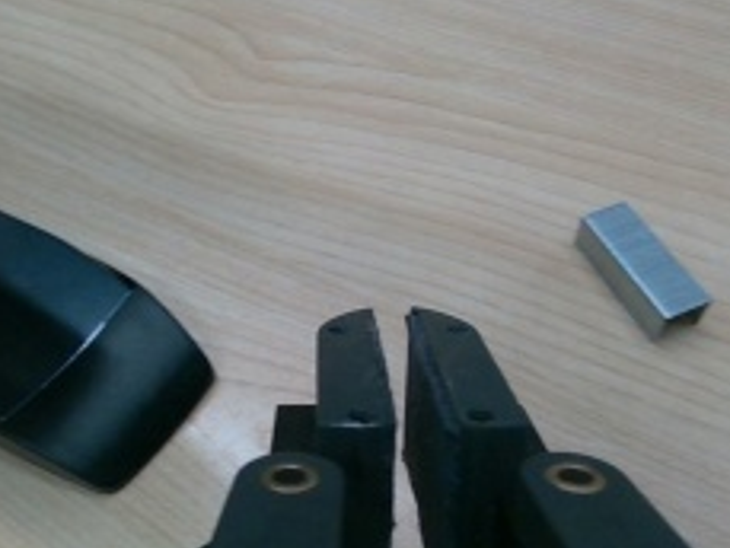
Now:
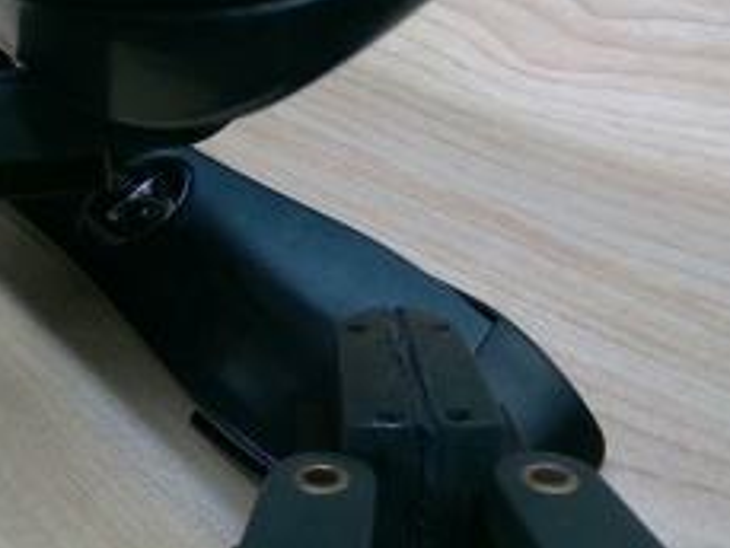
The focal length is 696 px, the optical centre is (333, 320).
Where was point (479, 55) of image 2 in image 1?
[173, 91]
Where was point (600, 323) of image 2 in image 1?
[230, 285]
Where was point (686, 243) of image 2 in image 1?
[297, 225]
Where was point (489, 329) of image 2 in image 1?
[130, 293]
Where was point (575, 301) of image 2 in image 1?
[216, 271]
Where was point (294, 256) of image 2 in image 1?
out of view
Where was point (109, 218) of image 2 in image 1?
out of view
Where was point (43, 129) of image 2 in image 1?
out of view
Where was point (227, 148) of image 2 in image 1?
out of view
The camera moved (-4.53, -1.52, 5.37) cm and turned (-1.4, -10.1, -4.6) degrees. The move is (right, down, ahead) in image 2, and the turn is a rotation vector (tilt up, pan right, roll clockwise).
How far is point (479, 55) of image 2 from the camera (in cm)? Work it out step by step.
Same point in image 1: (173, 91)
Lens distortion: small
Without the rotation = (173, 91) rotated by (1.4, 10.1, 4.6) degrees = (317, 70)
Disparity in x = 317 - 479 = -162 px
Pixels from centre = 317 - 333 = -16 px
Depth = (focal length · move right - pixels from centre · move ahead) / disparity = (696 · (-4.53) - (-16) · 5.37) / (-162) = (-3152.88 - (-85.92)) / (-162) = -3066.96 / (-162) = 18.9 cm
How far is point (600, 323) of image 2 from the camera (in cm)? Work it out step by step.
Same point in image 1: (230, 285)
Lens distortion: small
Without the rotation = (230, 285) rotated by (1.4, 10.1, 4.6) degrees = (357, 265)
Disparity in x = 357 - 600 = -243 px
Pixels from centre = 357 - 333 = 24 px
Depth = (focal length · move right - pixels from centre · move ahead) / disparity = (696 · (-4.53) - 24 · 5.37) / (-243) = (-3152.88 - 128.88) / (-243) = -3281.76 / (-243) = 13.5 cm
